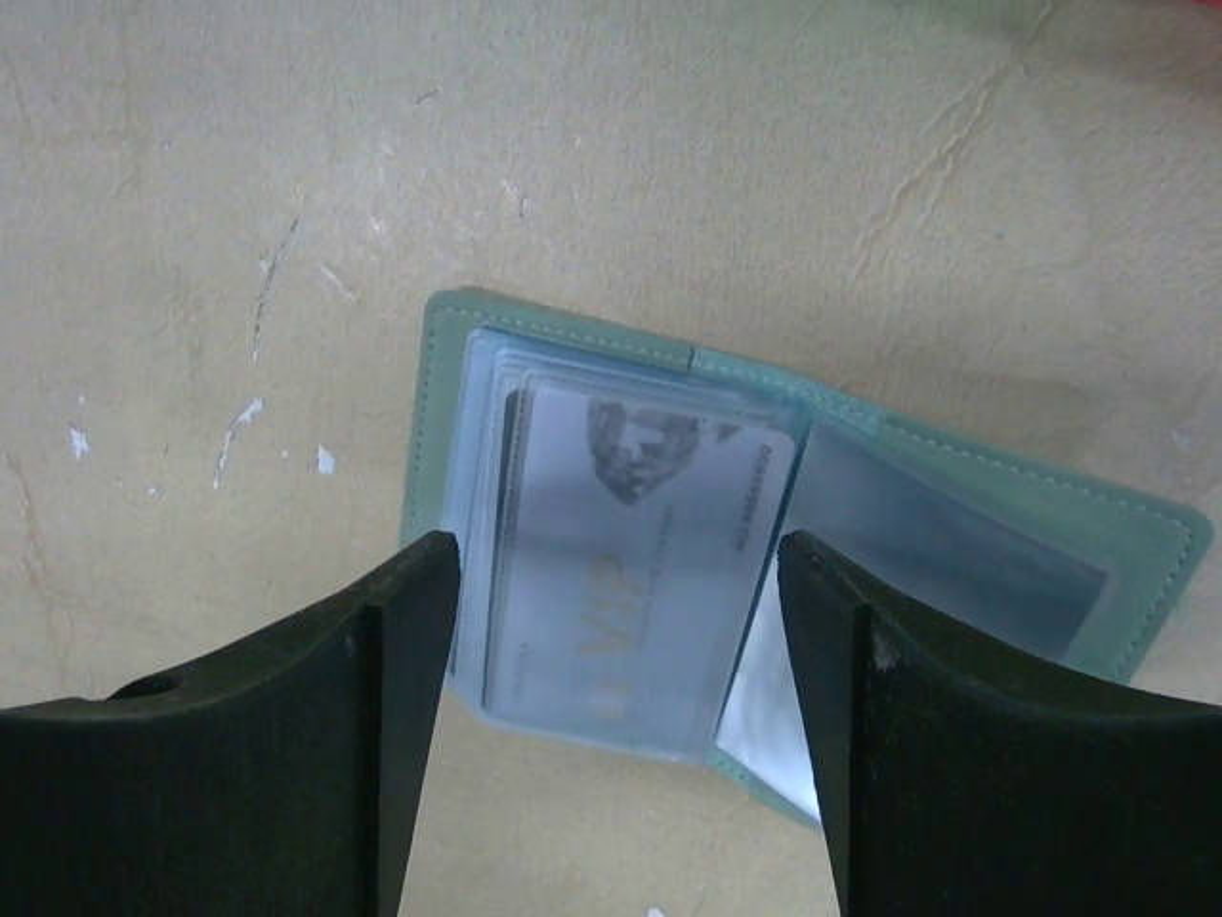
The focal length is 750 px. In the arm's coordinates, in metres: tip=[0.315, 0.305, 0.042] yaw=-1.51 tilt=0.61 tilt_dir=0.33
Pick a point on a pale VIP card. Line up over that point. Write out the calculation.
Pale VIP card: pixel (642, 505)
Going straight down, the gripper lands at: (629, 523)
Gap right in the picture ≈ 0.003 m
Gap up in the picture ≈ 0.005 m
Picture right, in the arm's axes = (cos(yaw), sin(yaw)) = (cos(-1.51), sin(-1.51)) = (0.061, -0.998)
Picture up, in the arm's axes = (-sin(yaw), cos(yaw)) = (0.998, 0.061)
Move = gap right × picture right + gap up × picture up = 0.003 × (0.061, -0.998) + 0.005 × (0.998, 0.061) = (0.005, -0.003) m
Goal = tip + move = (0.315, 0.305) + (0.005, -0.003) = (0.320, 0.302) m
Length of the move = √(0.005² + (-0.003)²) = 0.006 m
Lined up already (within 0.02 m)? 0.006 < 0.02, so yes
